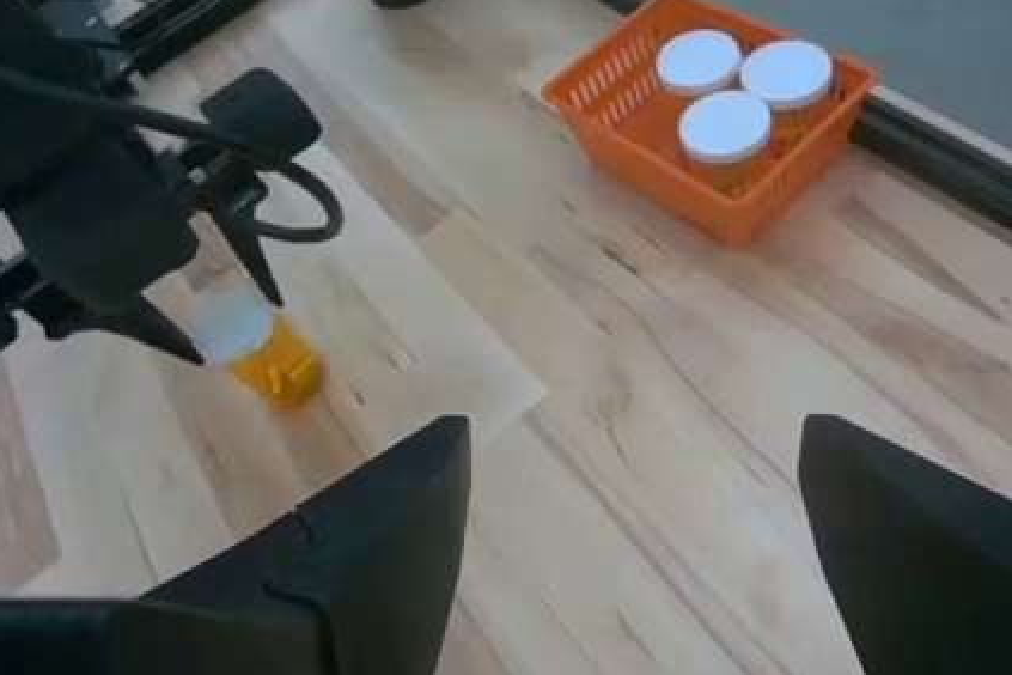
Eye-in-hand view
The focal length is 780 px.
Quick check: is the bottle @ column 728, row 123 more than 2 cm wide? yes
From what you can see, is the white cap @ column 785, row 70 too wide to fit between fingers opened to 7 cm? no
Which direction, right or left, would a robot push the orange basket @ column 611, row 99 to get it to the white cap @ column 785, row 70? right
